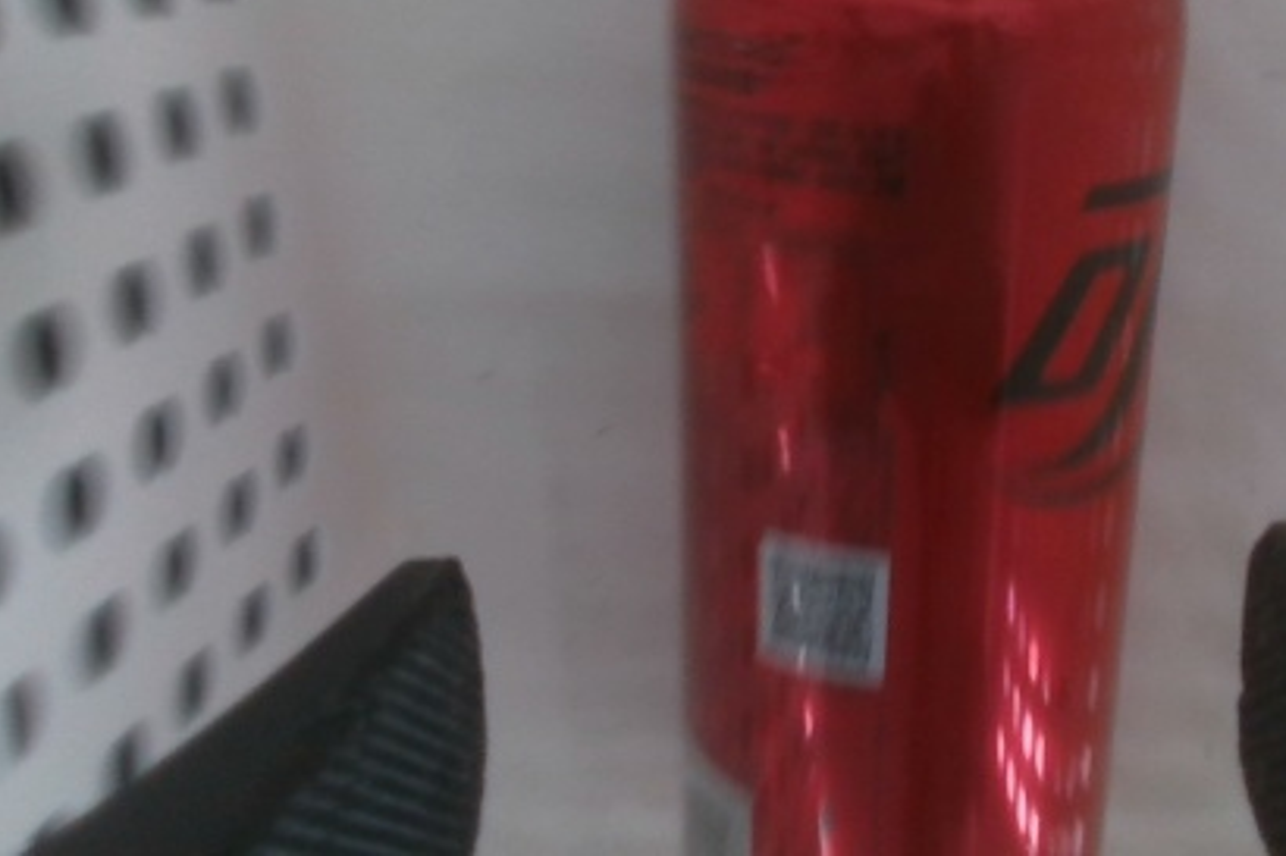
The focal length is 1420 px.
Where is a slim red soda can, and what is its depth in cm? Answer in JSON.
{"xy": [920, 355], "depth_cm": 15.6}
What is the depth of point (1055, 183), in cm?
15.5
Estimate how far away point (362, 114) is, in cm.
19.9
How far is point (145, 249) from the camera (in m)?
0.167
